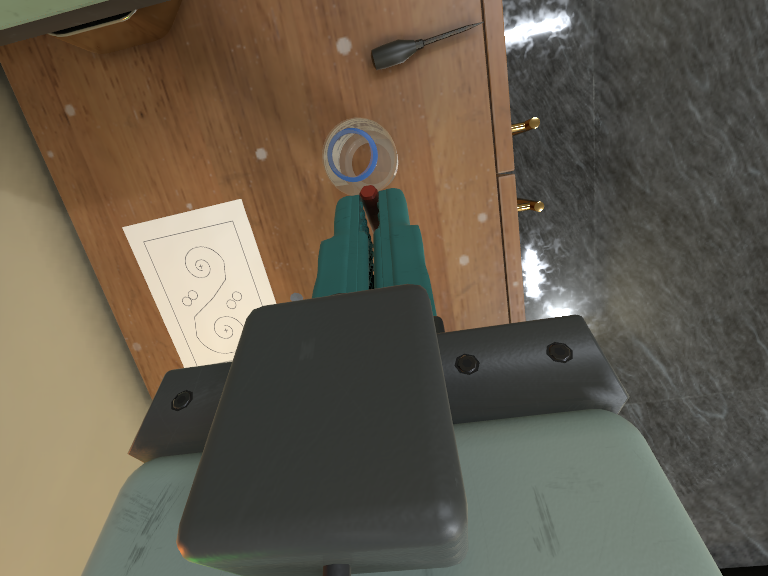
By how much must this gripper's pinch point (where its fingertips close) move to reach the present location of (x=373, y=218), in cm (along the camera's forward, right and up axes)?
(-0.1, -0.1, 0.0)

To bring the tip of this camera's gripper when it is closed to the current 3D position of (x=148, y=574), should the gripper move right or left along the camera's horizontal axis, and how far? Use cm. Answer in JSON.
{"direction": "left", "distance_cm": 3.2}

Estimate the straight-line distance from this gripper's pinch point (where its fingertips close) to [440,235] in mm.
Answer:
239

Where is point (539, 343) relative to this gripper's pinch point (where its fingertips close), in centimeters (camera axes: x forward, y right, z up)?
(-8.6, 3.5, -4.2)

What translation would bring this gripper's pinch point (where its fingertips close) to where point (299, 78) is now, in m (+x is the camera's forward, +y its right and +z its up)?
(0.188, -0.080, 0.177)

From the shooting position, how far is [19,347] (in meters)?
0.336

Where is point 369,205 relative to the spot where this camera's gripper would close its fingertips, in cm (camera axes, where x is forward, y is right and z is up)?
(-1.0, -0.2, 0.4)

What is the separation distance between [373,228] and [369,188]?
0.023m

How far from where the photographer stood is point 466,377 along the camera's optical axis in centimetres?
6.7

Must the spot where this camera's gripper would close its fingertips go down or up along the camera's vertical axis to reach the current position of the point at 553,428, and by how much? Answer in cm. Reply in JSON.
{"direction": "down", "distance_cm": 5.4}

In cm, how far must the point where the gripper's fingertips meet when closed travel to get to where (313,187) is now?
24.4

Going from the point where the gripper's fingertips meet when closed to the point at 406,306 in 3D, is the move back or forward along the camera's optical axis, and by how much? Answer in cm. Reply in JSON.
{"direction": "back", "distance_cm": 10.2}

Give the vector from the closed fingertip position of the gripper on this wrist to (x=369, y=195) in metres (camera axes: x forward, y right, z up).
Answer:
(-0.014, -0.002, 0.007)

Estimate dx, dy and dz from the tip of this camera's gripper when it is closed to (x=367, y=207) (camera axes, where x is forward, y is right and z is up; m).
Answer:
(-0.008, -0.003, 0.003)

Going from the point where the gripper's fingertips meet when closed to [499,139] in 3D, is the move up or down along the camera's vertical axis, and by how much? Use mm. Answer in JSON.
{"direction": "up", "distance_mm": 121}

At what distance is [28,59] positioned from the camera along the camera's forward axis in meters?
0.351

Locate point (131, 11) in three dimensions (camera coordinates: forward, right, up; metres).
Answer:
(0.294, -0.214, 0.235)

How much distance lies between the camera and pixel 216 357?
445 millimetres
